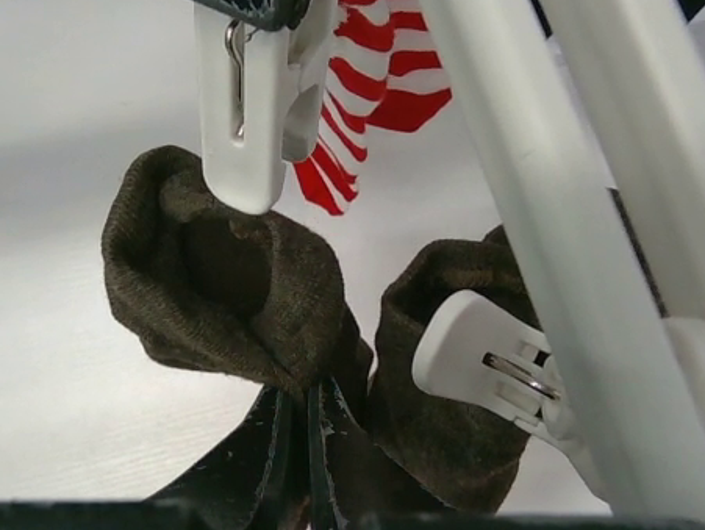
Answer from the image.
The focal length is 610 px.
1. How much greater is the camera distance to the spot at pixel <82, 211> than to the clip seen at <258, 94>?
37.7 cm.
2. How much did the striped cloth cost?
The photo can't tell me what the striped cloth cost.
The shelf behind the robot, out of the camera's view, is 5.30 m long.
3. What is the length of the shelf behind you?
The shelf behind me is 5.30 m long.
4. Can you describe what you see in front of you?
My dark gripper is pinching a dark brown knitted item that looks like a sock, with another similar one nearby, white clips and bars of a rack, and a red and white striped cloth behind, all over a pale surface.
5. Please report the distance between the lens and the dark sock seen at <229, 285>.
13.3 cm.
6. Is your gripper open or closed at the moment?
Closed, pinching dark fabric
